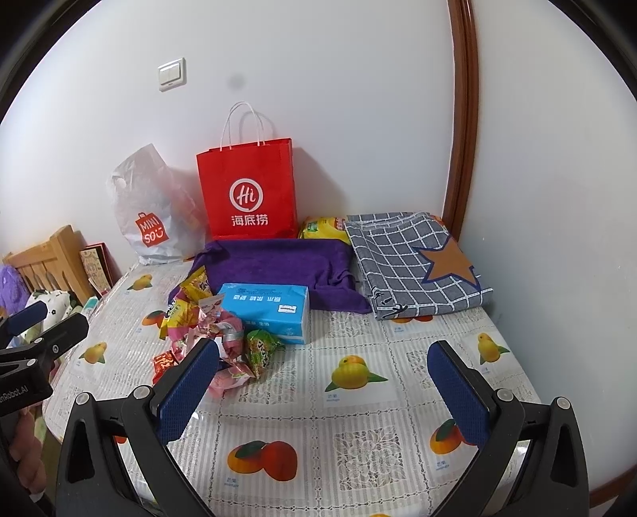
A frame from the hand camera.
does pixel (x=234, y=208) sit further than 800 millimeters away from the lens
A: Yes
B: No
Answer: B
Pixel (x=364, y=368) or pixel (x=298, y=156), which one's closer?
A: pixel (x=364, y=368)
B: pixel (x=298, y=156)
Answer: A
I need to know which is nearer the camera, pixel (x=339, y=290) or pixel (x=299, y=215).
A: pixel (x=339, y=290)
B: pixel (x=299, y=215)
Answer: A
